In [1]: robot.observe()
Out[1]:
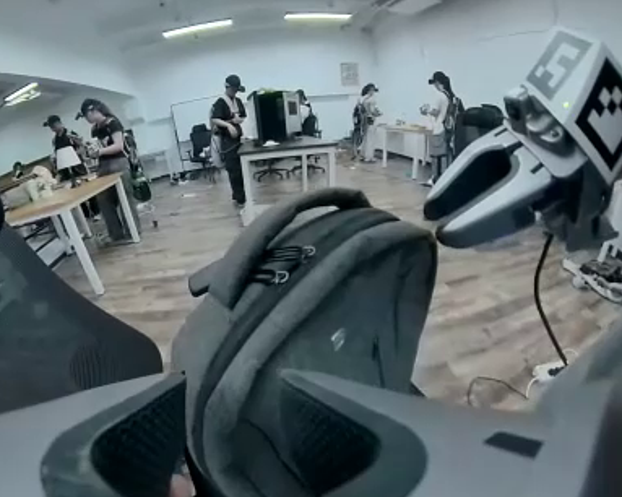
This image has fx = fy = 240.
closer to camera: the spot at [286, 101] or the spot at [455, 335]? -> The spot at [455, 335].
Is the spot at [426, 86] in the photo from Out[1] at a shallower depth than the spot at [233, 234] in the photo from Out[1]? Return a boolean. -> False
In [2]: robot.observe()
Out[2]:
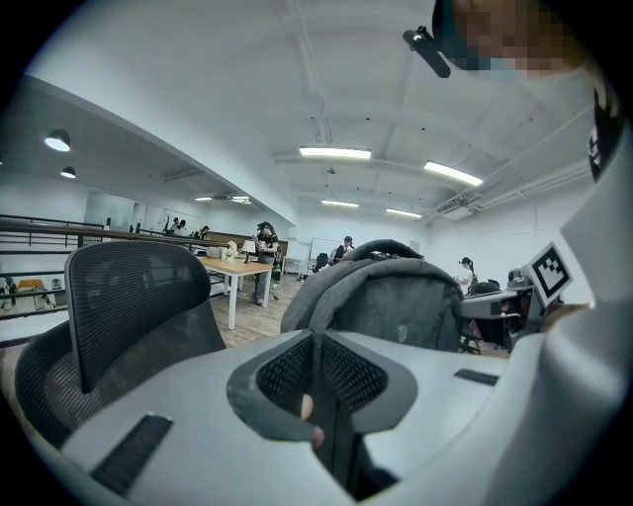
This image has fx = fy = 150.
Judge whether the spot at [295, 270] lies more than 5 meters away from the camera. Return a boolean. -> True
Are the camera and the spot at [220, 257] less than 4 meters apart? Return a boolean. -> True
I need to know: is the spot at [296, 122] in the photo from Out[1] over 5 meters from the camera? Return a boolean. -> False
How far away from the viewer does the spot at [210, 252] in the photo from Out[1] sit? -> Approximately 1.99 meters.
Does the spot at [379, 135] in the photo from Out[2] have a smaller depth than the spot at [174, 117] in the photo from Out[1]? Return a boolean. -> True
